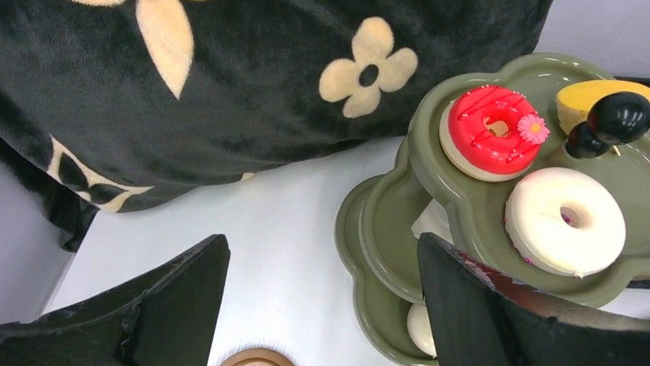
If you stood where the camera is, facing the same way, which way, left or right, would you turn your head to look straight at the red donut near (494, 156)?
right
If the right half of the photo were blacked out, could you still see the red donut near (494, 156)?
no
